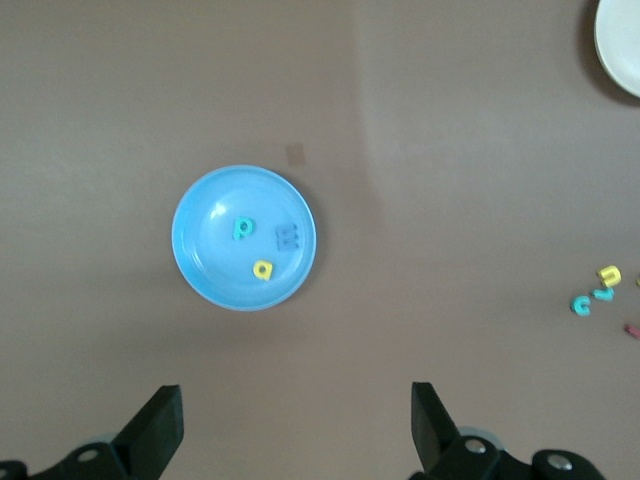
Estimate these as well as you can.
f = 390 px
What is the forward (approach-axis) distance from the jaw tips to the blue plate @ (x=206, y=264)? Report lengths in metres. Around 0.387 m to go.
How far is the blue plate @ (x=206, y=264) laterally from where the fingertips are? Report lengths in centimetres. About 15.6 cm left.
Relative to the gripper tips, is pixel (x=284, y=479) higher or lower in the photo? Pixel (x=284, y=479) is lower in the photo.
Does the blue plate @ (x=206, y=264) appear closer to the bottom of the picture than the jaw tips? No.
